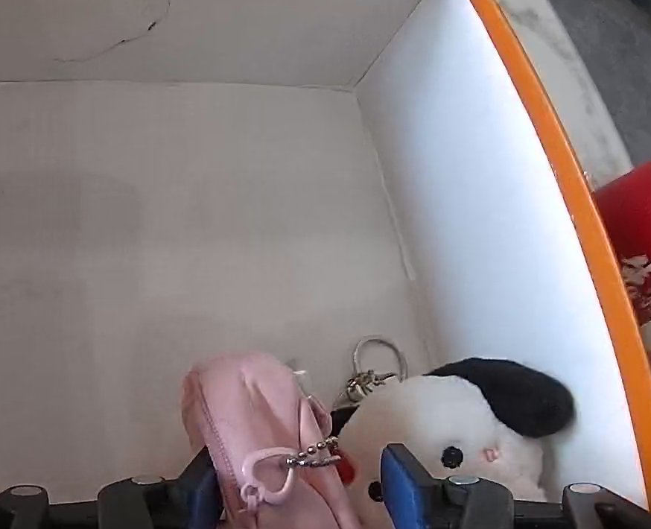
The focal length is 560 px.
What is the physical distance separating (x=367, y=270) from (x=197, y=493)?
175 mm

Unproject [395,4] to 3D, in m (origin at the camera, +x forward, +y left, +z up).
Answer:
(0.247, -0.034, 0.126)

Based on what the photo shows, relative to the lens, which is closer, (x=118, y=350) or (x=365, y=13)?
(x=118, y=350)

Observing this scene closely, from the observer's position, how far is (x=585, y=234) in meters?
0.18

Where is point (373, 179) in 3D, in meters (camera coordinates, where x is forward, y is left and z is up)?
(0.288, -0.025, 0.045)

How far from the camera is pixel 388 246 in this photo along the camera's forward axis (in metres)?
0.27

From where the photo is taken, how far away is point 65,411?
184 millimetres

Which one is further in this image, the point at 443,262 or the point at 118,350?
the point at 443,262

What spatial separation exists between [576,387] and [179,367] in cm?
15.0

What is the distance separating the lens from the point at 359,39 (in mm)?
267

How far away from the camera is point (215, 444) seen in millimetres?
126

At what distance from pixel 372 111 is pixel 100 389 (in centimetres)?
19.9

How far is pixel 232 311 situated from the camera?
228mm

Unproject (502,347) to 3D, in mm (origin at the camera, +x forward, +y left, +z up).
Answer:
(221, -73, -33)

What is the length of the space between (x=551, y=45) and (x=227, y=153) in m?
0.36

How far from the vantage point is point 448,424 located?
6.79 inches

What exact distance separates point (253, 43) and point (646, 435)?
0.23 m

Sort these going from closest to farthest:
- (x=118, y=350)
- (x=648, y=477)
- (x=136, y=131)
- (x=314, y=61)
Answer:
(x=648, y=477)
(x=118, y=350)
(x=136, y=131)
(x=314, y=61)

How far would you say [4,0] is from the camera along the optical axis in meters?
0.18

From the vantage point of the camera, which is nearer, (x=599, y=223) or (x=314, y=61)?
(x=599, y=223)

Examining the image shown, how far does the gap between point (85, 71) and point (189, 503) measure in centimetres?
21.4

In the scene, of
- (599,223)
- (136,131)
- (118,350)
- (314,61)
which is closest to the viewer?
(599,223)

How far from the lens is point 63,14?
0.20 meters
